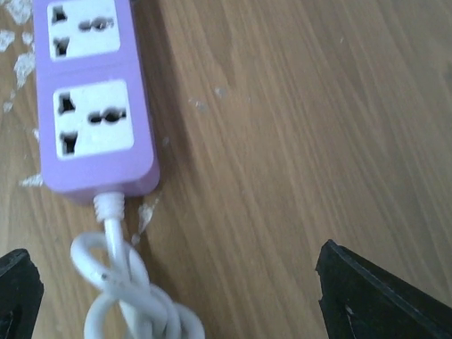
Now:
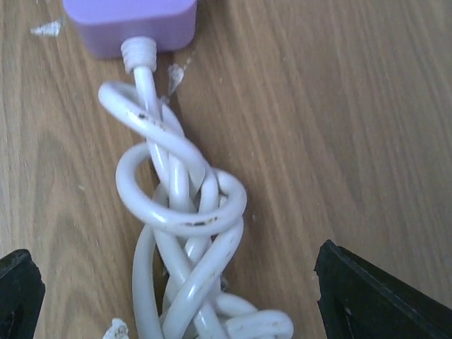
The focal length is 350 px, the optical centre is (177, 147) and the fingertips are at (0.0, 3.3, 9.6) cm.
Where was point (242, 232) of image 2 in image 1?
out of view
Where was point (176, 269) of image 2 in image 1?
out of view
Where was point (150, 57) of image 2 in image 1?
[118, 209]
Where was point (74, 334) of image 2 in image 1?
out of view
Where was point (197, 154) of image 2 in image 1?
[161, 301]
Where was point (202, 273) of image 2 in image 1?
out of view
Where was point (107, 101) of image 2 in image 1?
[76, 259]
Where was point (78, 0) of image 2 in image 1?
[54, 171]
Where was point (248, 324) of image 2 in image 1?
out of view
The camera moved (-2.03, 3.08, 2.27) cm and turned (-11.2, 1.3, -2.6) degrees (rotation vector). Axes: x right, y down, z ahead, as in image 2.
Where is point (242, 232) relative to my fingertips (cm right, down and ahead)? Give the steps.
In image 1: out of view, so can't triangulate
Depth: about 11.8 cm
Right of the camera = (x - centre x) * depth / focal length = (242 - 177) * 11.8 / 350 = 2.2 cm
Down from the camera = (y - centre y) * depth / focal length = (232 - 147) * 11.8 / 350 = 2.9 cm
Offset = (right, down, depth) - fingertips = (2.2, 2.9, 11.8) - (0.0, 3.3, 9.6) = (2.2, -0.4, 2.2) cm
Would the fingertips close on that exact spot? no
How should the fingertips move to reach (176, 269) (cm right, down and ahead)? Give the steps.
In image 1: out of view, so can't triangulate
Depth: about 11.5 cm
Right of the camera = (x - centre x) * depth / focal length = (176 - 177) * 11.5 / 350 = 0.0 cm
Down from the camera = (y - centre y) * depth / focal length = (269 - 147) * 11.5 / 350 = 4.0 cm
Offset = (right, down, depth) - fingertips = (0.0, 4.0, 11.5) - (0.0, 3.3, 9.6) = (0.0, 0.7, 1.9) cm
Would the fingertips close on that exact spot? maybe
